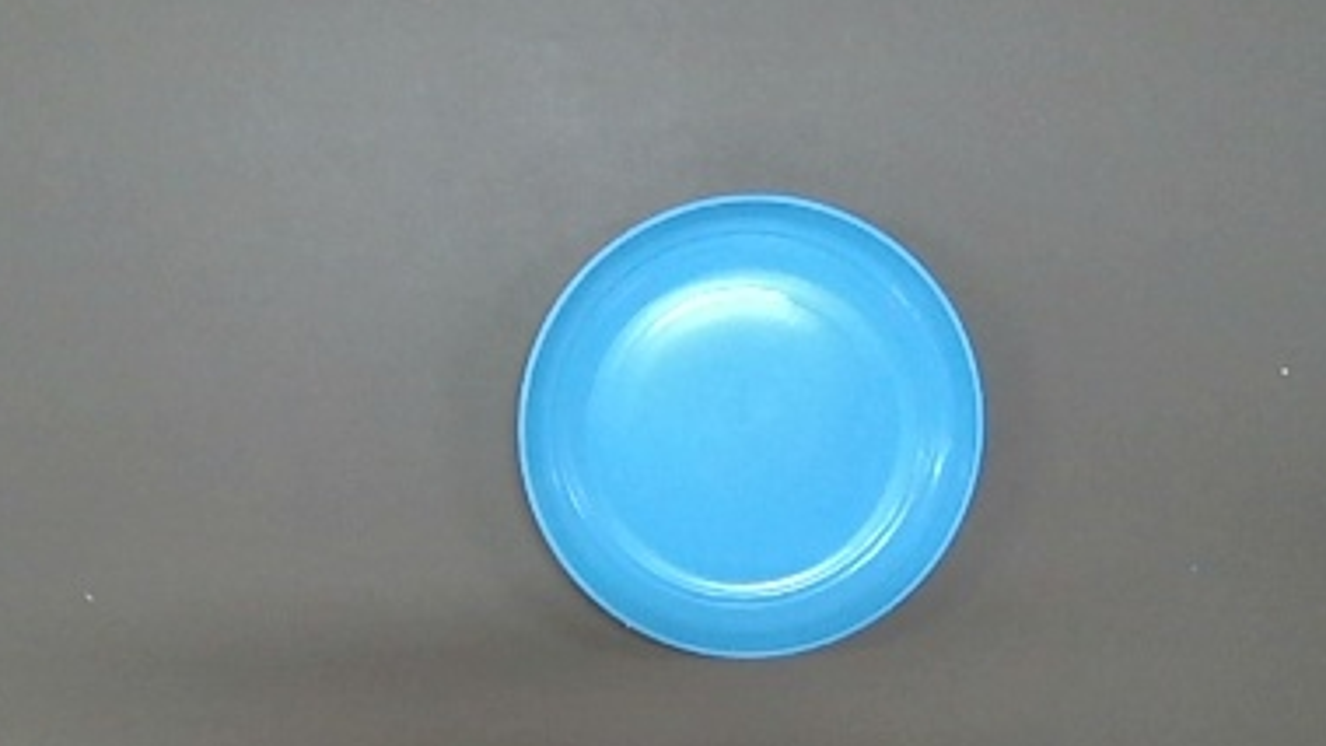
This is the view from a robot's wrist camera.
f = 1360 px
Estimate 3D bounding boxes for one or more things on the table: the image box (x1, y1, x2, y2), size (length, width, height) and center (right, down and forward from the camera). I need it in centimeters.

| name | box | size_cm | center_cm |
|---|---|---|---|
| blue plate | [518, 196, 983, 658] | [19.2, 19.0, 2.0] | [3.7, 2.4, 59.3] |

